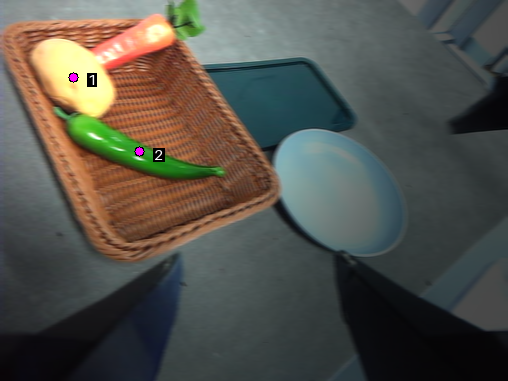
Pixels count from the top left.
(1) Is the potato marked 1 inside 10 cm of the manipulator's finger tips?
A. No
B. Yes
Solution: A.
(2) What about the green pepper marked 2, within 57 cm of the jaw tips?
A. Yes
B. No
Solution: A.
